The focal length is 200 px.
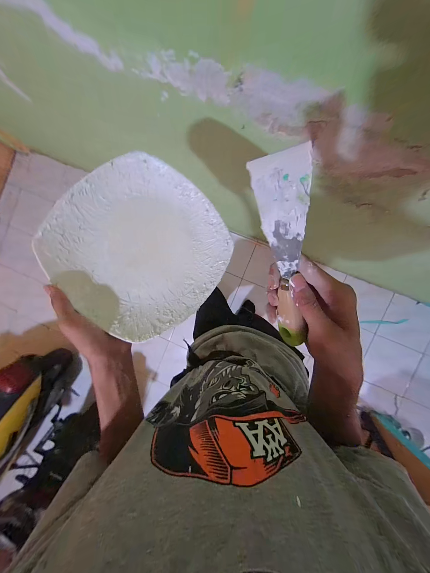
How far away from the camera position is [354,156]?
15.80 inches

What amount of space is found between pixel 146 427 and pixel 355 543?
0.23 meters

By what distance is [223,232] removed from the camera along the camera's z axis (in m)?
0.29

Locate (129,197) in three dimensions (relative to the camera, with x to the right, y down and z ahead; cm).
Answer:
(-12.8, -13.2, 29.7)

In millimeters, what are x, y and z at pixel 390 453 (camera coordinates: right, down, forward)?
(860, 814, 975)

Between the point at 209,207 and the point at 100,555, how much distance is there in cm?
35.2

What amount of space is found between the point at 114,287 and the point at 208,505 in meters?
0.26

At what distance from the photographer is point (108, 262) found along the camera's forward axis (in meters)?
0.29

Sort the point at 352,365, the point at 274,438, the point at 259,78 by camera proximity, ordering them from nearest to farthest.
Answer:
the point at 352,365
the point at 274,438
the point at 259,78

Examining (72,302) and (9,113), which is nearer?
(72,302)

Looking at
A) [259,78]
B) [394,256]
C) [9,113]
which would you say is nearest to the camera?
[259,78]

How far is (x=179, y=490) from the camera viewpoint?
0.18 m

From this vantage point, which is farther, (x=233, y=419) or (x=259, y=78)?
(x=259, y=78)

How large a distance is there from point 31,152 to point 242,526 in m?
2.35

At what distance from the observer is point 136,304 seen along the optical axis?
28.7 cm

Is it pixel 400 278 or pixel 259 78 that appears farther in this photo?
pixel 400 278

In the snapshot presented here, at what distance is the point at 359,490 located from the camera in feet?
0.69

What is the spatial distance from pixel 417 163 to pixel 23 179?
2335 mm

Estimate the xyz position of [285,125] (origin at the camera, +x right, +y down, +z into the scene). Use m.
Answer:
(0.140, -0.320, 0.397)

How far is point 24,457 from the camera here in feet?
4.85

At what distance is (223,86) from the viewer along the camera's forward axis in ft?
1.21

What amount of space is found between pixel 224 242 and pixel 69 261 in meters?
0.22

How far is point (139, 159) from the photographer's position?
0.28 m
